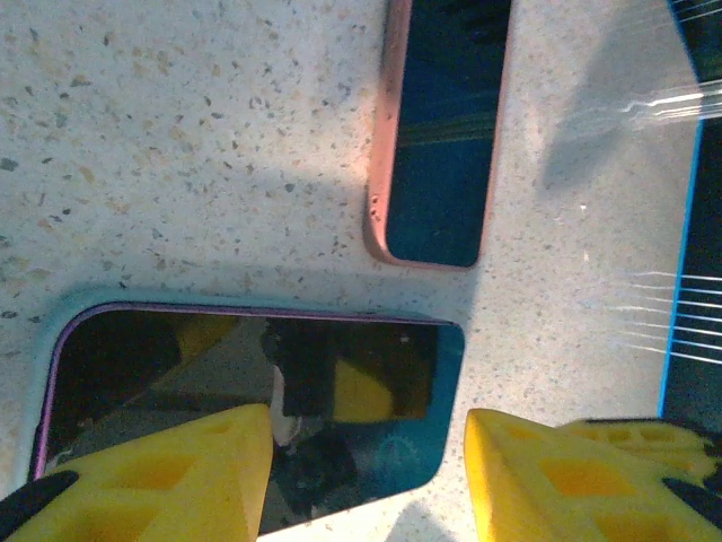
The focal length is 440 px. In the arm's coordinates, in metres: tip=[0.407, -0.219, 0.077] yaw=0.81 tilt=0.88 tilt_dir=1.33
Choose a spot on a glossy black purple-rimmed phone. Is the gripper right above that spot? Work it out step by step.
Glossy black purple-rimmed phone: at (238, 395)
Where the gripper would land: (244, 377)
Offset right in the image ~ -0.002 m
Offset up in the image ~ -0.005 m
Image right, in the arm's axes = (cos(yaw), sin(yaw)) = (cos(0.81), sin(0.81)) = (0.689, 0.724)
Image up, in the arm's axes = (-sin(yaw), cos(yaw)) = (-0.724, 0.689)
Move = offset right * image right + offset up * image up = -0.002 * (0.689, 0.724) + (-0.005) * (-0.724, 0.689) = (0.002, -0.005) m
Goal = tip + move = (0.407, -0.219) + (0.002, -0.005) = (0.409, -0.224) m
Distance to move = sqrt(0.002**2 + (-0.005)**2) = 0.005 m
Lined up (within 0.02 m)? 0.005 < 0.02, so yes
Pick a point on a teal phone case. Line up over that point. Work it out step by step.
Teal phone case: at (49, 351)
Where the gripper would land: (244, 377)
Offset right in the image ~ -0.046 m
Offset up in the image ~ 0.015 m
Image right, in the arm's axes = (cos(yaw), sin(yaw)) = (cos(0.81), sin(0.81)) = (0.689, 0.724)
Image up, in the arm's axes = (-sin(yaw), cos(yaw)) = (-0.724, 0.689)
Move = offset right * image right + offset up * image up = -0.046 * (0.689, 0.724) + 0.015 * (-0.724, 0.689) = (-0.043, -0.023) m
Goal = tip + move = (0.407, -0.219) + (-0.043, -0.023) = (0.364, -0.242) m
Distance to move = sqrt((-0.043)**2 + (-0.023)**2) = 0.049 m
Lined up before the move (within 0.02 m)? 0.049 >= 0.02, so no
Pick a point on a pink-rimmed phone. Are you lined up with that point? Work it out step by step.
Pink-rimmed phone: at (440, 125)
Where the gripper would land: (244, 377)
Offset right in the image ~ 0.090 m
Offset up in the image ~ 0.087 m
Image right, in the arm's axes = (cos(yaw), sin(yaw)) = (cos(0.81), sin(0.81)) = (0.689, 0.724)
Image up, in the arm's axes = (-sin(yaw), cos(yaw)) = (-0.724, 0.689)
Move = offset right * image right + offset up * image up = 0.090 * (0.689, 0.724) + 0.087 * (-0.724, 0.689) = (-0.001, 0.125) m
Goal = tip + move = (0.407, -0.219) + (-0.001, 0.125) = (0.406, -0.094) m
Distance to move = sqrt((-0.001)**2 + 0.125**2) = 0.125 m
Lined up (within 0.02 m)? 0.125 >= 0.02, so no
